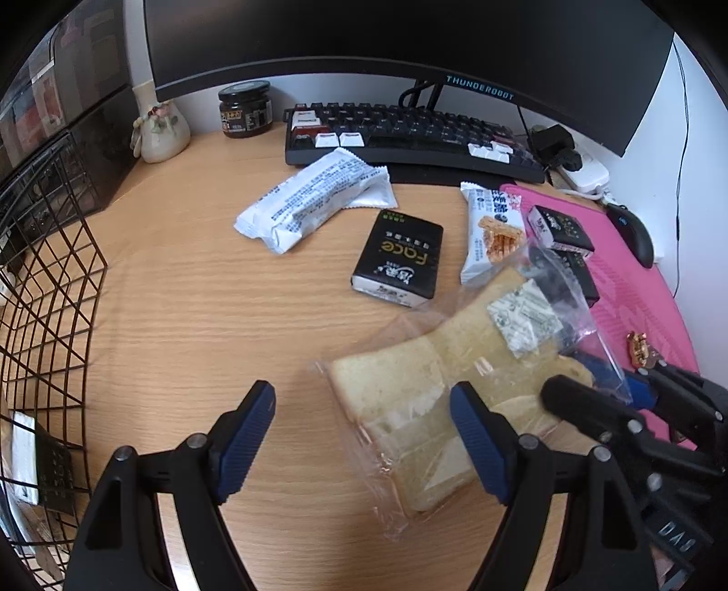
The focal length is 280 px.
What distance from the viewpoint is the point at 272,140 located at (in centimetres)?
27.1

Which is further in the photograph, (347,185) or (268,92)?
(268,92)

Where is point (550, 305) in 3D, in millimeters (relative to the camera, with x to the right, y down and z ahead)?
(96, -2, 117)

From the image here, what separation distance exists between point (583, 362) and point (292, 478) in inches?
6.18

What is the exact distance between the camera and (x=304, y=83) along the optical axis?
269 mm

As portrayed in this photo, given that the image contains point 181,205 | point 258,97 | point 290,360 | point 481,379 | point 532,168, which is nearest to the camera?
point 481,379

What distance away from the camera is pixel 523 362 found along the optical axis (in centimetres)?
11.4

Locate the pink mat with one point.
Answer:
[637,291]

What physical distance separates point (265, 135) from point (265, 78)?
89 millimetres

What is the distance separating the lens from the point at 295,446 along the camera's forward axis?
0.401ft

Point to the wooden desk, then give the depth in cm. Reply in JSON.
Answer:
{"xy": [205, 309], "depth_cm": 15.5}

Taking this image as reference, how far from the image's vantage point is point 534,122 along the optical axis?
0.32m

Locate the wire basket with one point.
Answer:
(50, 318)

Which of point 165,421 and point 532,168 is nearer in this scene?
point 165,421

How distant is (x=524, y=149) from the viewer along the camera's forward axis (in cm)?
28.1

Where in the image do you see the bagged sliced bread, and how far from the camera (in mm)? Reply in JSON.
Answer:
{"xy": [410, 400], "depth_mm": 108}

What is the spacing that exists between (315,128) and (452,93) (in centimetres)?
21.8

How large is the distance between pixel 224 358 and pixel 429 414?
11.1cm

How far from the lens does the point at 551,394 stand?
0.10 meters

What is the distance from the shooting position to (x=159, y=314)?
0.489 ft

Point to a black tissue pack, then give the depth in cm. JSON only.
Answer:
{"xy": [398, 259], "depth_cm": 16.1}

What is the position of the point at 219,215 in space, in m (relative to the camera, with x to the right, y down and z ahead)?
(-0.114, -0.076, 0.198)
